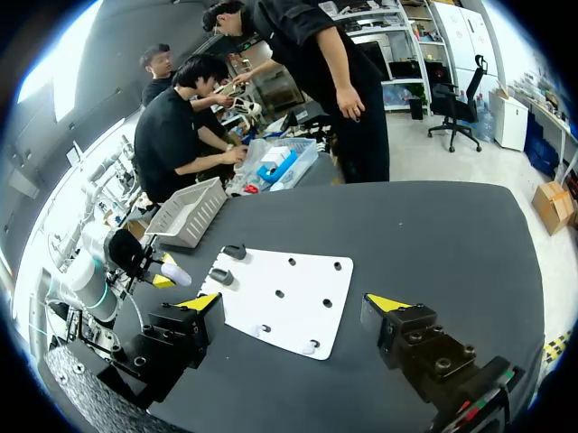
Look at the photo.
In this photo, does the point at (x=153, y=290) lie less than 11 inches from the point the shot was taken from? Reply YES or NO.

NO

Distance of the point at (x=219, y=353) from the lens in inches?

approx. 10 inches

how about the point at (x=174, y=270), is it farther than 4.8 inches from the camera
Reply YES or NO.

YES

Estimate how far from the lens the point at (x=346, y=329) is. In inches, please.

approx. 9 inches

